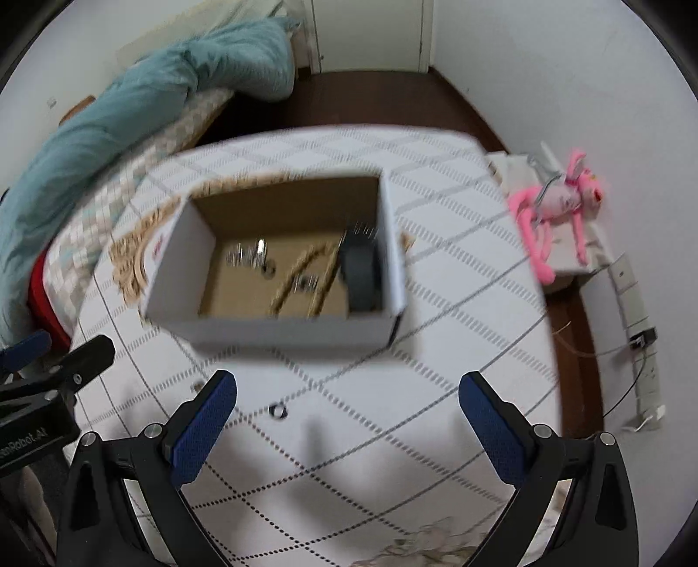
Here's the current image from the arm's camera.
In camera coordinates, point 302,186 has a depth of two hundred three millimetres.
From point 194,498 to point 179,201 it is three hundred fifty-one millimetres.
Point 290,138 appears at a camera distance of three hundred forty-one millimetres.
From the viewpoint of this photo, point 179,201 is three hundred one millimetres away.
The camera is separated from point 271,475 by one hundred sixty-three millimetres.
Point 194,498 appears at a camera distance of one hundred forty-nine millimetres.
